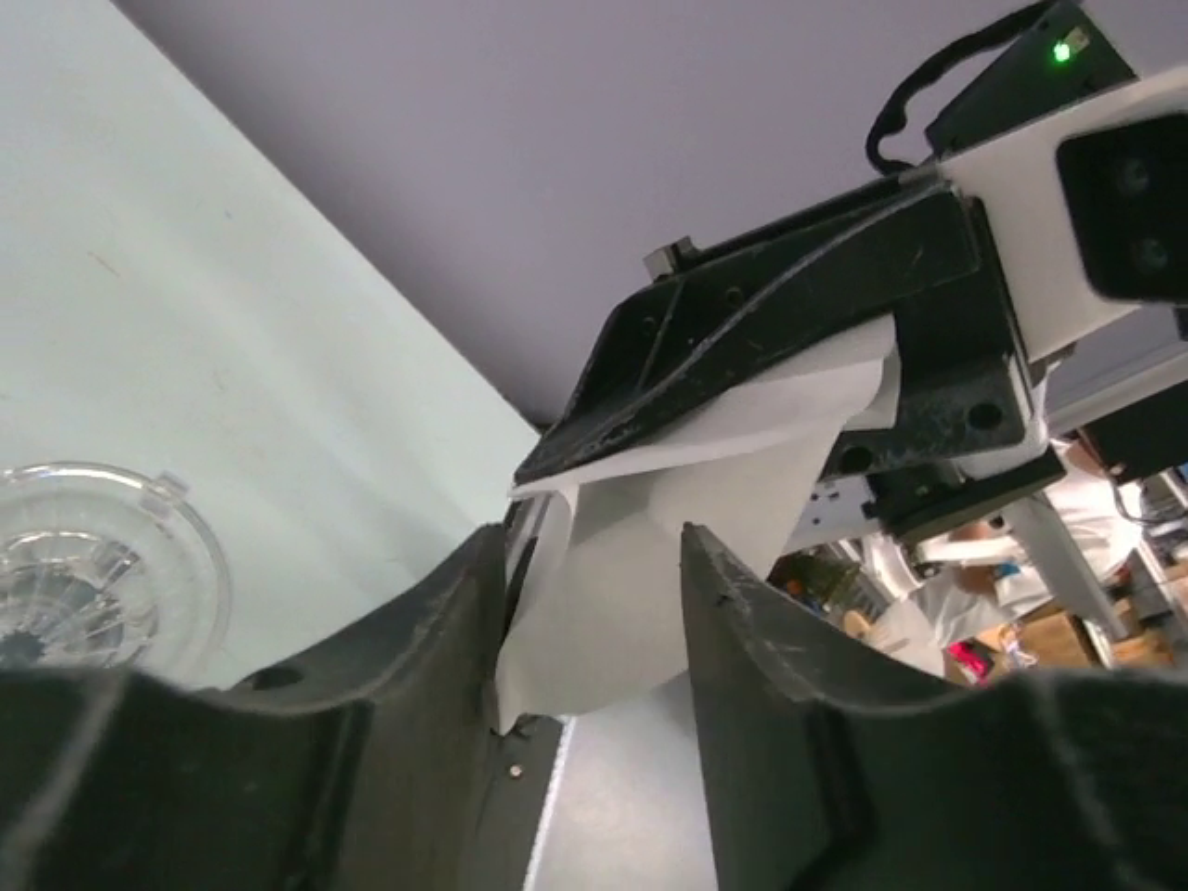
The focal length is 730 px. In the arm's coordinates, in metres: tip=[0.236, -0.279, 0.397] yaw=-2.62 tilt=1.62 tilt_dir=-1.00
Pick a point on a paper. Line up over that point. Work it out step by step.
Paper: pixel (596, 639)
Going straight down, the gripper lands at: (13, 879)
Gap right in the image ≈ 0.026 m
Gap up in the image ≈ -0.002 m
Image right, in the arm's axes = (cos(yaw), sin(yaw)) = (cos(-2.62), sin(-2.62)) = (-0.867, -0.498)
Image up, in the arm's axes = (-sin(yaw), cos(yaw)) = (0.498, -0.867)
Move = gap right × image right + gap up × image up = 0.026 × (-0.867, -0.498) + (-0.002) × (0.498, -0.867) = (-0.024, -0.011) m
New position = tip + move = (0.236, -0.279) + (-0.024, -0.011) = (0.212, -0.290) m
Length of the move = √((-0.024)² + (-0.011)²) = 0.026 m
Already lined up (within 0.02 m)? 0.026 ≥ 0.02, so no
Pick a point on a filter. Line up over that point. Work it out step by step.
Filter: pixel (114, 570)
Going straight down, the gripper lands at: (13, 879)
Gap right in the image ≈ -0.045 m, ignoring height (the point only appears right of the landing spot because of the viewpoint)
Gap up in the image ≈ 0.088 m
Image right, in the arm's axes = (cos(yaw), sin(yaw)) = (cos(-2.62), sin(-2.62)) = (-0.867, -0.498)
Image up, in the arm's axes = (-sin(yaw), cos(yaw)) = (0.498, -0.867)
Move = gap right × image right + gap up × image up = -0.045 × (-0.867, -0.498) + 0.088 × (0.498, -0.867) = (0.083, -0.054) m
New position = tip + move = (0.236, -0.279) + (0.083, -0.054) = (0.319, -0.333) m
Length of the move = √(0.083² + (-0.054)²) = 0.099 m
Already lined up (within 0.02 m)? 0.099 ≥ 0.02, so no
